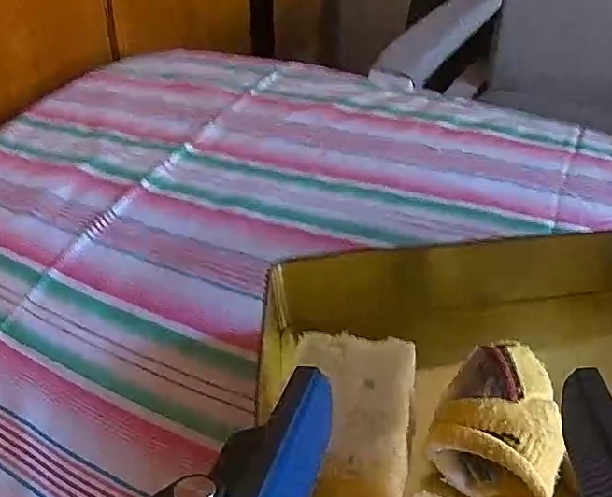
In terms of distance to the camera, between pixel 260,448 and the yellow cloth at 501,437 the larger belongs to the yellow cloth at 501,437.
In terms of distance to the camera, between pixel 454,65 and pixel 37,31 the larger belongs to pixel 454,65.
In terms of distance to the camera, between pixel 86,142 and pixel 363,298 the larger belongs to pixel 86,142.
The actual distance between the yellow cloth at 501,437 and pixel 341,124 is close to 36.3 centimetres.
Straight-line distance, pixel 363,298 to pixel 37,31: 64.3 centimetres.
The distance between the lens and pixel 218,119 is 55.1 centimetres.
